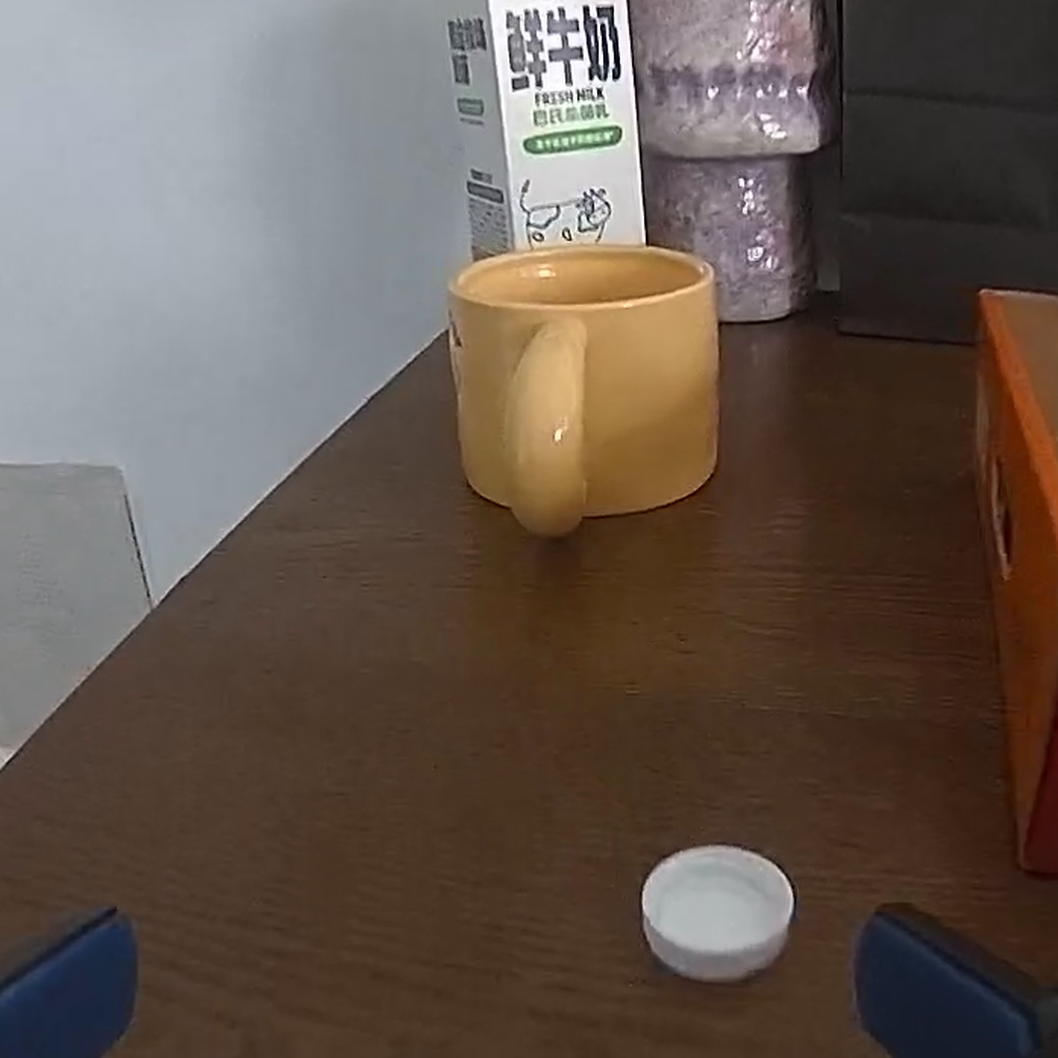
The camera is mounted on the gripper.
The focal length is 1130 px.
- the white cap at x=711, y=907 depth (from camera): 21.8 cm
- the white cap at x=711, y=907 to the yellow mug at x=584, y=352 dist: 19.6 cm
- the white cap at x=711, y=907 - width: 2.9 cm
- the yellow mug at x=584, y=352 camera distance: 35.1 cm
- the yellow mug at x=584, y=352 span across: 9.0 cm
